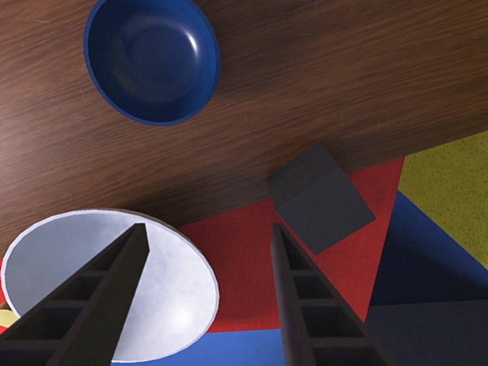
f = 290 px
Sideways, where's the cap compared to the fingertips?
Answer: Estimate: 25cm to the left.
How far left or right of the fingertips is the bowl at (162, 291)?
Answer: About 8cm to the left.
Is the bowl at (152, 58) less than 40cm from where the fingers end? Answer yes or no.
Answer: yes
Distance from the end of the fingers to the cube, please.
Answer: About 13cm.
